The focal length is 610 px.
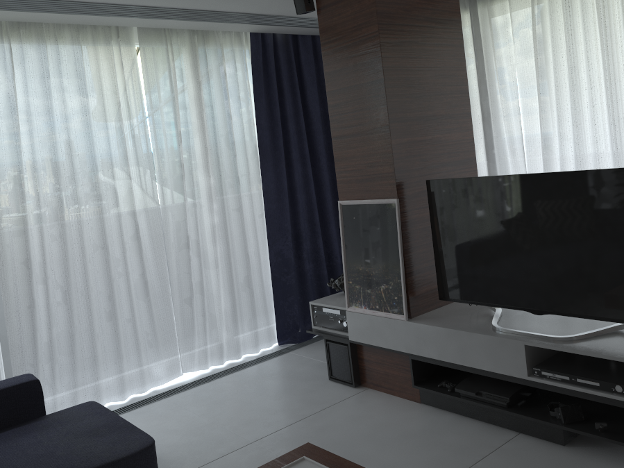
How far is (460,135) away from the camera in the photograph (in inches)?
153

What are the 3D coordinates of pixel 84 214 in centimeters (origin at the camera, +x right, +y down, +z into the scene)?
(-153, -13, 408)

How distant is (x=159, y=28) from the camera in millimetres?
4357

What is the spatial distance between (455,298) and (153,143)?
2.35 m

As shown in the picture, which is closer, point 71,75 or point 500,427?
point 500,427

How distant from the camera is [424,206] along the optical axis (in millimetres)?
3676

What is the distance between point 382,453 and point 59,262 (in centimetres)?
232

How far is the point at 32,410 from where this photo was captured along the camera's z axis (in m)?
3.31

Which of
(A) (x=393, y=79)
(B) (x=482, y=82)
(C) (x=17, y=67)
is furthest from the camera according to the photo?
(B) (x=482, y=82)

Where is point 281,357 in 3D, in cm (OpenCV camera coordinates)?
(-24, 94, 481)

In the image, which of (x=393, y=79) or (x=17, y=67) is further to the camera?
(x=17, y=67)

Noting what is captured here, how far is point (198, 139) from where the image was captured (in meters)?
4.58

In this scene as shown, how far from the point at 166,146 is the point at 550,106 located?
2771mm

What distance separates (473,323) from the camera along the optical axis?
133 inches

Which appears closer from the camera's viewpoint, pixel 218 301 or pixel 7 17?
pixel 7 17

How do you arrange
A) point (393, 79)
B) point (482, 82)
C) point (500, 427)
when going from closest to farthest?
point (500, 427) → point (393, 79) → point (482, 82)

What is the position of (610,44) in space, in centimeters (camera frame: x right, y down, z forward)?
(192, -122, 390)

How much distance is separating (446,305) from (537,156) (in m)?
1.46

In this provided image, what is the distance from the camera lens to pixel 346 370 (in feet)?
13.3

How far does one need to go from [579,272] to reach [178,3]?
275 cm

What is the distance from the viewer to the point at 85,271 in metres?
4.04

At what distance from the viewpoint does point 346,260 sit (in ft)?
12.8

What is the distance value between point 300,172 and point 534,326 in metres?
2.54
